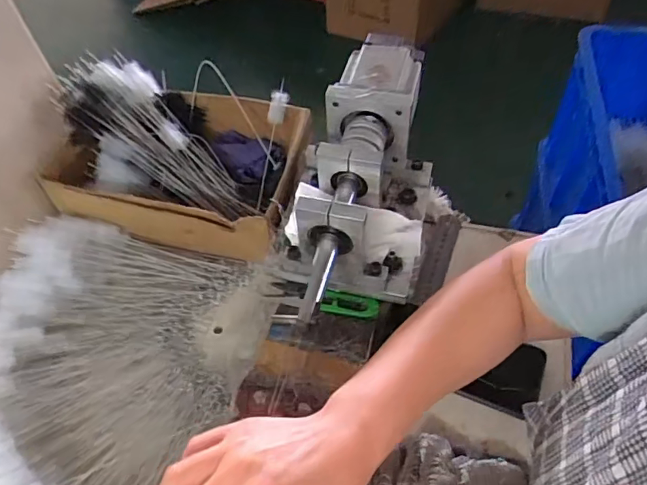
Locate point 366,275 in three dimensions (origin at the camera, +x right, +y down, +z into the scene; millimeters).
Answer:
(40, 31, 480)

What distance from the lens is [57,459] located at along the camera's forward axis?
0.443 metres

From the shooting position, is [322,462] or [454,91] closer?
[322,462]

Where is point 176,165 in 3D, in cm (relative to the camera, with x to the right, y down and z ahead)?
(-17.6, -9.2, 61.9)

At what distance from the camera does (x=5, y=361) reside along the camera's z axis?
1.583 ft

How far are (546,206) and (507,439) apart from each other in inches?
24.19

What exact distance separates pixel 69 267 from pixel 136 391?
0.517 feet

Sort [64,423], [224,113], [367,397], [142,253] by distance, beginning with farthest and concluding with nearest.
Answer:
[224,113], [142,253], [64,423], [367,397]

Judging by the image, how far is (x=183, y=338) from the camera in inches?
21.74

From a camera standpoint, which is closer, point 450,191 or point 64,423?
point 64,423

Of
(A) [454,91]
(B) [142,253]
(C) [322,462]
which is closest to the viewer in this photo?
(C) [322,462]

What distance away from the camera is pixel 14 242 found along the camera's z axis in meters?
0.554

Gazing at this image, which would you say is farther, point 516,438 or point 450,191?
point 450,191

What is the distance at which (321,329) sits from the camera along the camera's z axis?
0.513 m

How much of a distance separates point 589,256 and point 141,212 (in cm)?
44.4

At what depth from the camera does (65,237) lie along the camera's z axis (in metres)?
0.563

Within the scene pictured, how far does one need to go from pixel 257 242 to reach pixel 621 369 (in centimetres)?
38.4

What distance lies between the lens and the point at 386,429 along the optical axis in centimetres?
31.5

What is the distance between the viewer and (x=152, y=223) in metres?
0.583

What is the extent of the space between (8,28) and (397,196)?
44.5 cm

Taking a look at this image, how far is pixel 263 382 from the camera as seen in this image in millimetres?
464

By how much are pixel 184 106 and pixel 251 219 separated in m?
0.234

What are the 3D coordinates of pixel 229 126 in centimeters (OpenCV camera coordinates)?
(-12.6, -15.6, 69.3)
